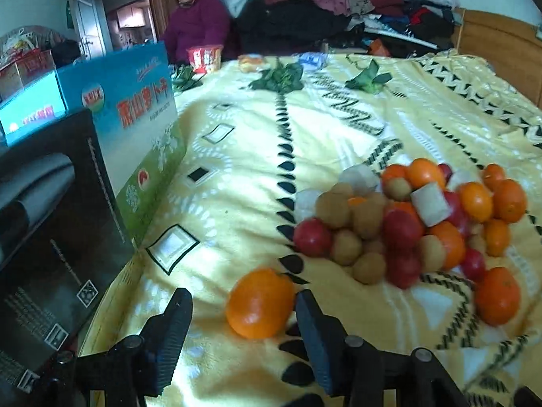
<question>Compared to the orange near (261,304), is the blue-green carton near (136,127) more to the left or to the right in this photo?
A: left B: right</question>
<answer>A</answer>
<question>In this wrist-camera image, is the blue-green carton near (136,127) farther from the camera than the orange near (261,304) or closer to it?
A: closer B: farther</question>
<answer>B</answer>
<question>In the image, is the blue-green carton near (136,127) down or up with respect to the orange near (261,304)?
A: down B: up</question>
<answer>B</answer>
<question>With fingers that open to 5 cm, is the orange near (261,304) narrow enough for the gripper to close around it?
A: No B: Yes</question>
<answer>B</answer>
